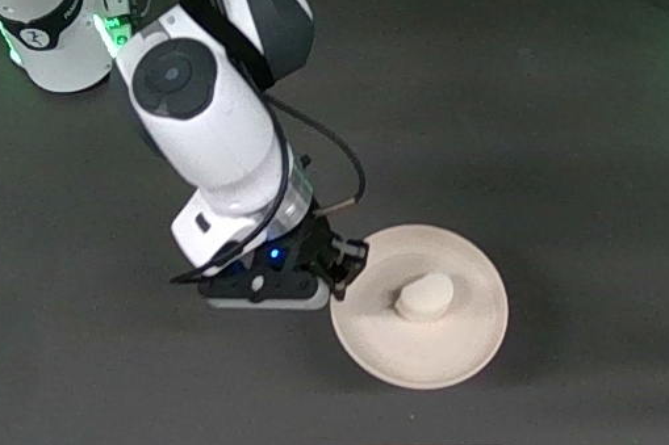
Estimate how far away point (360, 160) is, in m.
1.205
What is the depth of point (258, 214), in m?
0.728
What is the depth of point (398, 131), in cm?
121.1
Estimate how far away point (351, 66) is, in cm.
124.7
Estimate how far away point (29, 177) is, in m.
1.217
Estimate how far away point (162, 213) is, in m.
1.191
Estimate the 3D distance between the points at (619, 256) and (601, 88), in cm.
26.5
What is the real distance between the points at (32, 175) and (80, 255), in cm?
15.3
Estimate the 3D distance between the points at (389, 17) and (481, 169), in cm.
28.7
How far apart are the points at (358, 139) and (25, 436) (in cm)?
59.3
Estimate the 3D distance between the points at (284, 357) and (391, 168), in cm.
30.8
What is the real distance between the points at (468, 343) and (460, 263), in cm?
10.0
